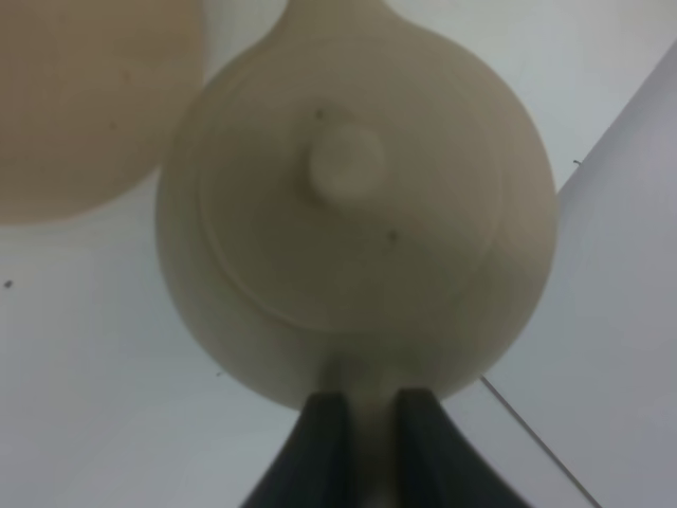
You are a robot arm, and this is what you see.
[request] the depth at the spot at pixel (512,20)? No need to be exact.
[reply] Its depth is about 12 inches.
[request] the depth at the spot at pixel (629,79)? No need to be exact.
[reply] Its depth is about 16 inches.
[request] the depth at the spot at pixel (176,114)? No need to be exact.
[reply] Its depth is about 9 inches.
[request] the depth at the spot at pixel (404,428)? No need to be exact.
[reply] Its depth is about 4 inches.
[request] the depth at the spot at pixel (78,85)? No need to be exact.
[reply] Its depth is about 8 inches.
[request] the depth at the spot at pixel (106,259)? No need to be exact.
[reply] Its depth is about 10 inches.
